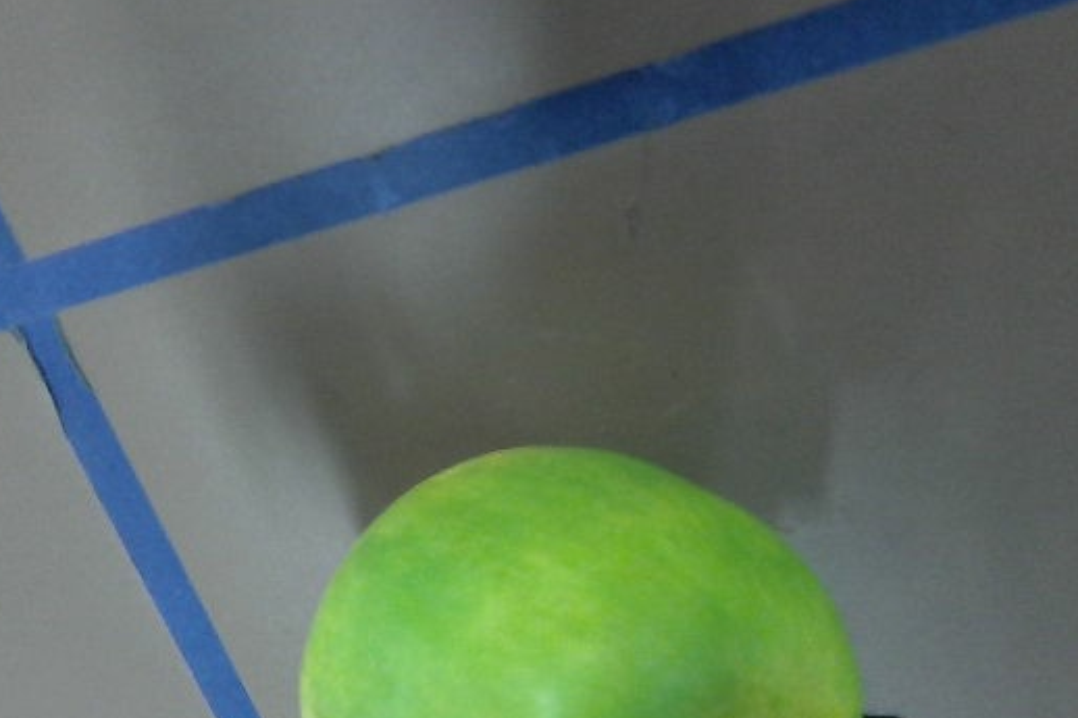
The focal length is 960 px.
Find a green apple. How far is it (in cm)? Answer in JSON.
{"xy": [581, 689], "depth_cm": 12.2}
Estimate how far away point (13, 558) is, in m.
0.194
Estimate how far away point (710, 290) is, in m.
0.161
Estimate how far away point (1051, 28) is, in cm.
14.1
